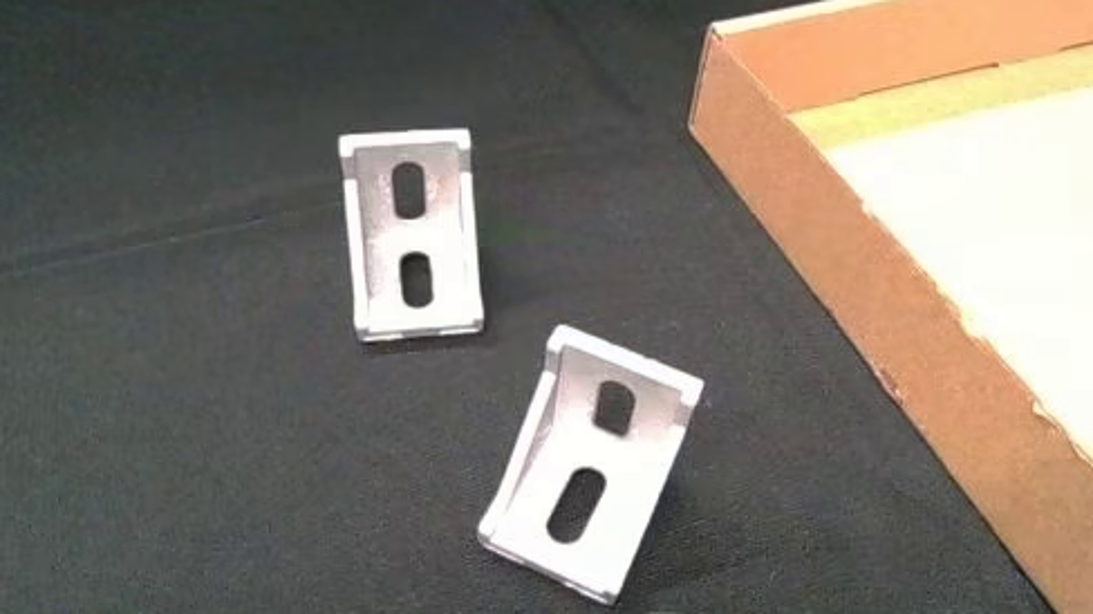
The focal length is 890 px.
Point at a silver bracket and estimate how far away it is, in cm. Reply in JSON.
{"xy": [395, 274], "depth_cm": 25.3}
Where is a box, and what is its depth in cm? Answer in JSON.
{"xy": [973, 153], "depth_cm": 30.1}
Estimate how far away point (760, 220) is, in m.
0.278
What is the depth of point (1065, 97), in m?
0.322
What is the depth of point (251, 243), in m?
0.269
